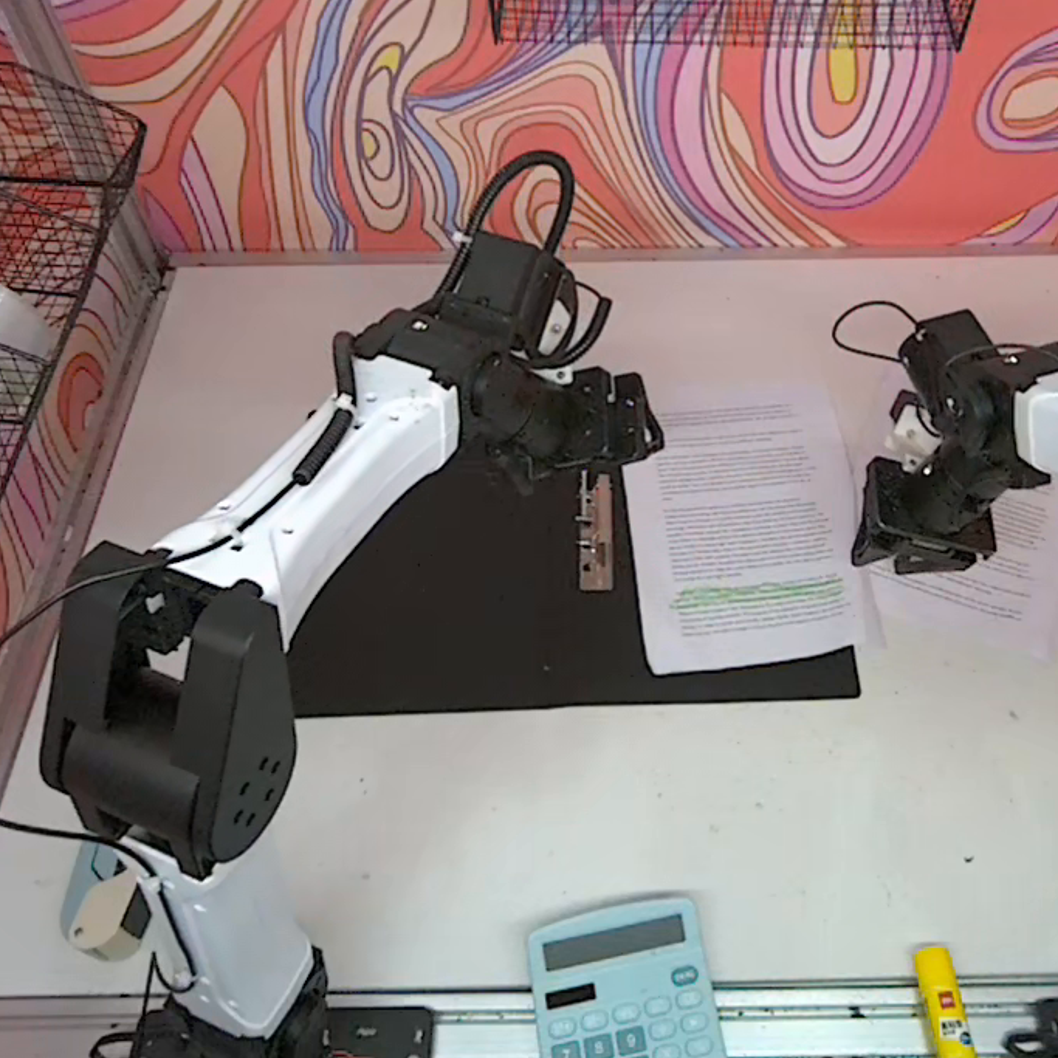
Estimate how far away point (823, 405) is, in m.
1.103
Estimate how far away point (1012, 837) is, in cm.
85.8
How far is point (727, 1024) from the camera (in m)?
0.777
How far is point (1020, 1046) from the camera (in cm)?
76.0
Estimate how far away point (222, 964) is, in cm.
57.7
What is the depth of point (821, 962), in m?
0.790
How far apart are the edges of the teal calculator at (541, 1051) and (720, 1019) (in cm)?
11.9
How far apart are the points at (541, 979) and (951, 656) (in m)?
0.406
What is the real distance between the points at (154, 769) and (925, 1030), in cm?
56.0
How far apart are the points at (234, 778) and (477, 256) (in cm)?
34.7
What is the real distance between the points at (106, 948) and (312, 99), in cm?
75.1
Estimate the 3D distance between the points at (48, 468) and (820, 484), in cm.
72.6
